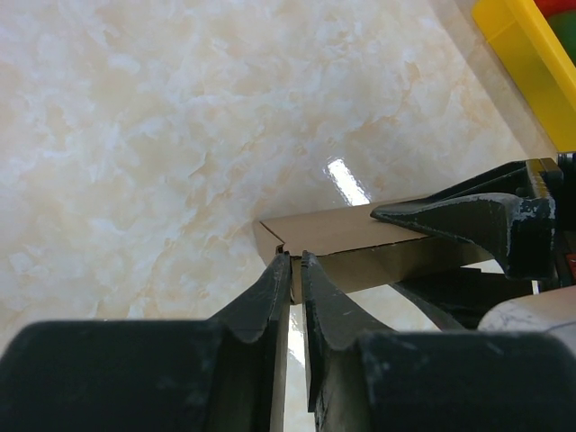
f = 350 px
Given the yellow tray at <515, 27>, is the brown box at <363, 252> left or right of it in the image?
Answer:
left
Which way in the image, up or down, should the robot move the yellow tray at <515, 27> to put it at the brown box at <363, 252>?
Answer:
down
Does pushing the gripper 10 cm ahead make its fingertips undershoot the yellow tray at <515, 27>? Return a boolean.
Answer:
True
